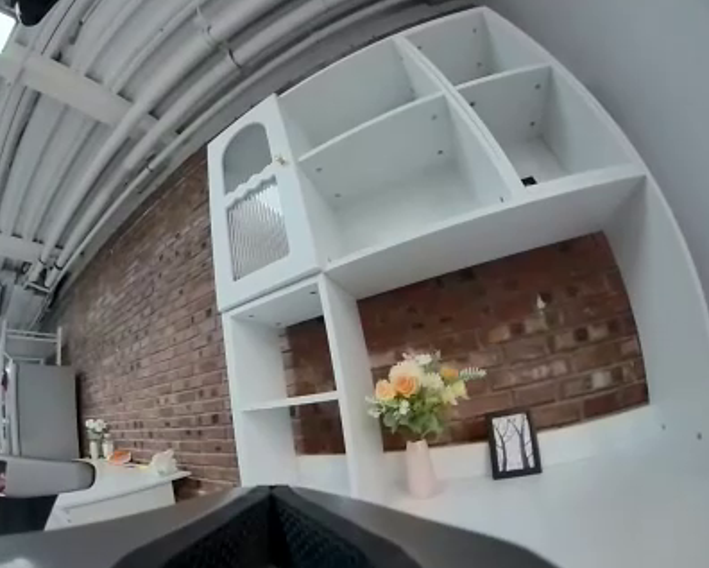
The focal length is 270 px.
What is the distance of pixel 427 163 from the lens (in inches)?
31.46

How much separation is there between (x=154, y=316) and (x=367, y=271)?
1255mm

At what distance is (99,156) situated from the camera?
1162 millimetres

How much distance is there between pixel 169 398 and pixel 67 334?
206.7cm

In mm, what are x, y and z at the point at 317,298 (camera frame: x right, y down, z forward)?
(-85, 33, 646)

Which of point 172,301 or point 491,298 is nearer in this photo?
point 491,298

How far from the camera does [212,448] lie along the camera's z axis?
84.5cm

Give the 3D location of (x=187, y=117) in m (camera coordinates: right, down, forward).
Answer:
(-0.862, -1.013, 1.311)

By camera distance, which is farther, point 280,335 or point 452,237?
point 280,335

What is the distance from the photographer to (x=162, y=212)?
1460mm

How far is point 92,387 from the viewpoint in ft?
4.294

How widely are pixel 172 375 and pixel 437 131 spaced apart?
1.377 meters

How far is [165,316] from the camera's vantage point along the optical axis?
1166 millimetres

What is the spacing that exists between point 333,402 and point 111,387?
1.590m

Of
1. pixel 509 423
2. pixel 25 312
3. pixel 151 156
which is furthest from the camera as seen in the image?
pixel 25 312

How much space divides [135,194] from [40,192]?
0.997 m

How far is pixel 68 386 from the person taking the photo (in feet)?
4.286

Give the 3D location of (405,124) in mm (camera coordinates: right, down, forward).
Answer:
(135, -384, 664)

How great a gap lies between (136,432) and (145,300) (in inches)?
31.28

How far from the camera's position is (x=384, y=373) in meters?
0.763

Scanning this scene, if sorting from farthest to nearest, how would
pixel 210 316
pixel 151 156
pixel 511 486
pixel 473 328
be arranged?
1. pixel 151 156
2. pixel 210 316
3. pixel 473 328
4. pixel 511 486

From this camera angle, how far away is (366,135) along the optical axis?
0.667 m

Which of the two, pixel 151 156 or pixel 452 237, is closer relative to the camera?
pixel 452 237
